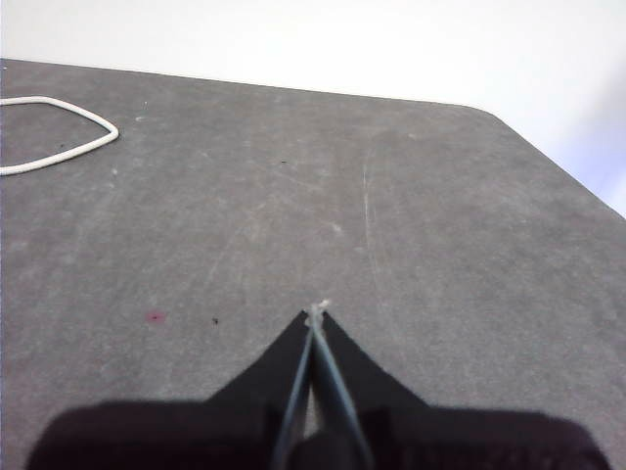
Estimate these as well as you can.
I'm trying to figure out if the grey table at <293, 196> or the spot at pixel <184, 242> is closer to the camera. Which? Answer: the spot at pixel <184, 242>
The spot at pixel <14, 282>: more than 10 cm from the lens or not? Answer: yes
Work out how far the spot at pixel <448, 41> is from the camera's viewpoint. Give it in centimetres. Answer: 72.5 cm
